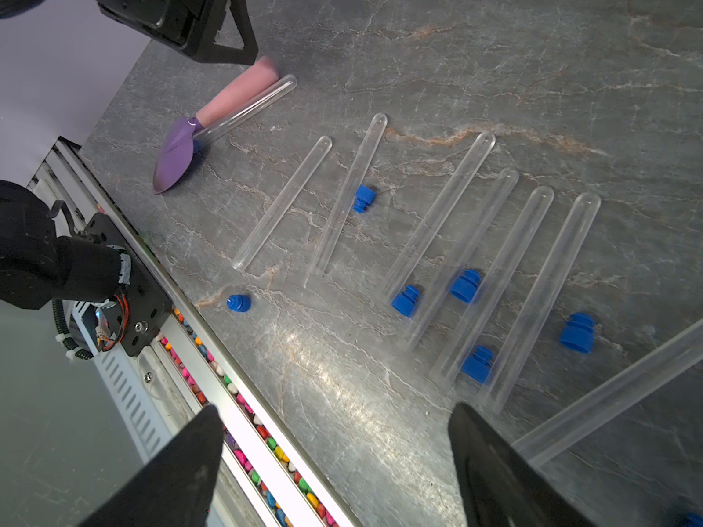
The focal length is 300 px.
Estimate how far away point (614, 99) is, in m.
0.213
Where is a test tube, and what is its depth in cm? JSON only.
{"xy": [585, 416], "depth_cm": 18.1}
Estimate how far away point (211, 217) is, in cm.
33.3
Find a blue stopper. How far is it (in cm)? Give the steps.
Pixel: (579, 335)
Edges: (573, 349), (586, 315)
Size in pixels = √((586 - 573)² + (349 - 315)²) = 36 px
Physical size ≈ 2.3 cm
Distance = focal length · physical size / size in pixels = 300 · 2.3 / 36 = 19.2 cm
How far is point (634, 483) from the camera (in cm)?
16.7
